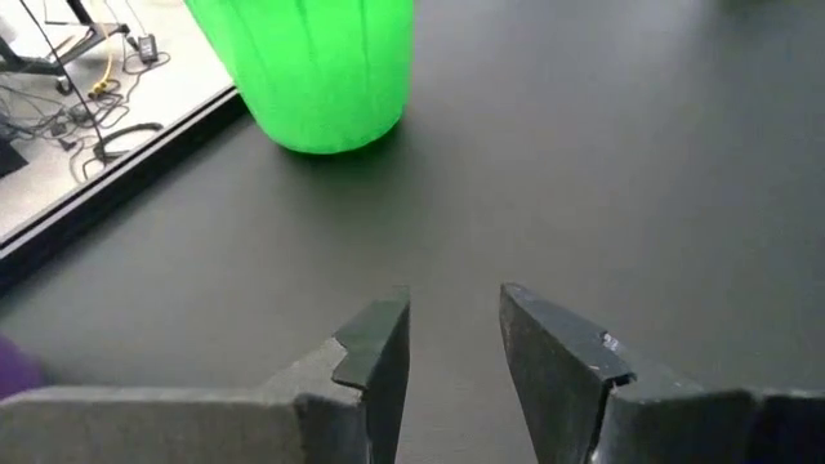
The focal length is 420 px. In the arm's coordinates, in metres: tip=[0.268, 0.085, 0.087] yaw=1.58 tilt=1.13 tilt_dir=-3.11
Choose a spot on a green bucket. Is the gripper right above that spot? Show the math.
Green bucket: pixel (322, 65)
Going straight down, the gripper lands at: (452, 436)
Error right in the image ~ -0.065 m
Error up in the image ~ 0.174 m
Image right, in the arm's axes = (cos(yaw), sin(yaw)) = (cos(1.58), sin(1.58)) = (-0.009, 1.000)
Image up, in the arm's axes = (-sin(yaw), cos(yaw)) = (-1.000, -0.009)
Move = error right * image right + error up * image up = -0.065 * (-0.009, 1.000) + 0.174 * (-1.000, -0.009) = (-0.173, -0.067) m
Goal = tip + move = (0.268, 0.085) + (-0.173, -0.067) = (0.095, 0.018) m
Distance to move = sqrt((-0.173)**2 + (-0.067)**2) = 0.186 m
Lined up (within 0.02 m)? 0.186 >= 0.02, so no
